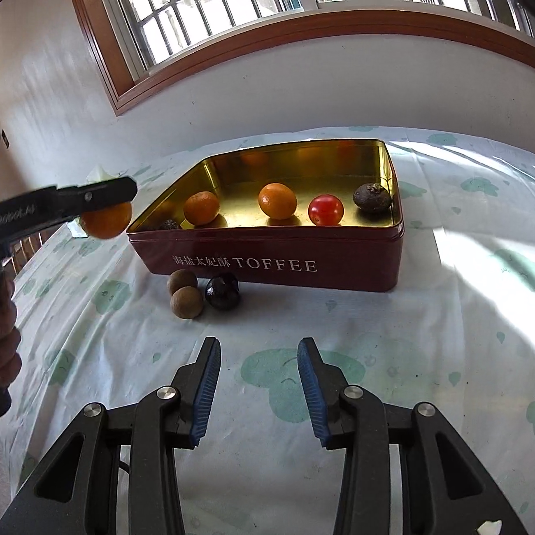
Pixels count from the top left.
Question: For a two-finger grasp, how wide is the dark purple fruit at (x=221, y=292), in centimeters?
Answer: approx. 2.4 centimeters

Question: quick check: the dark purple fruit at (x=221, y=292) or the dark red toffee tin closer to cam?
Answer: the dark red toffee tin

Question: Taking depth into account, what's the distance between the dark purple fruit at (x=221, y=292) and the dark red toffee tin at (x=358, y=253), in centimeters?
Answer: approx. 9.3 centimeters

